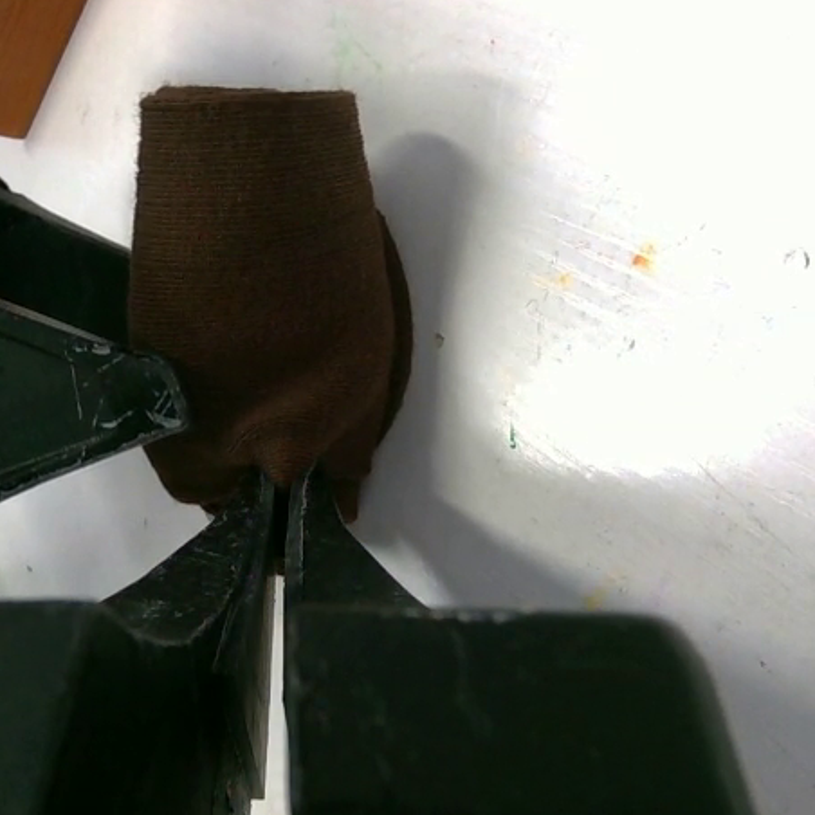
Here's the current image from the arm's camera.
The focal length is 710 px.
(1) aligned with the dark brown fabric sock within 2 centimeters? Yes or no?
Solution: No.
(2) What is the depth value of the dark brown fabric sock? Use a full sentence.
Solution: The z-distance from the camera to the dark brown fabric sock is 12.6 centimeters.
